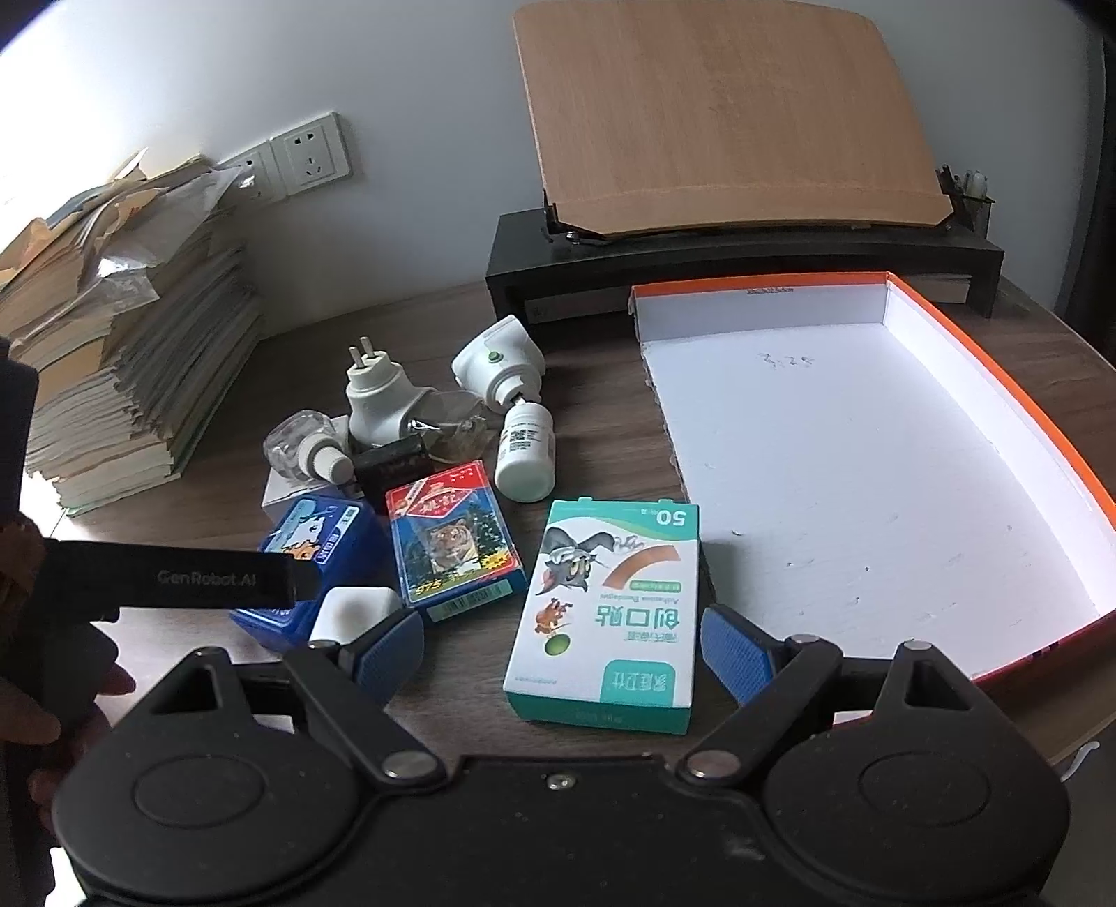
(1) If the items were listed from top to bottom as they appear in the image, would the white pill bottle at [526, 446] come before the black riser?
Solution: no
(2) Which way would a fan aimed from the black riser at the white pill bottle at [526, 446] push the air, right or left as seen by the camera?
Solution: left
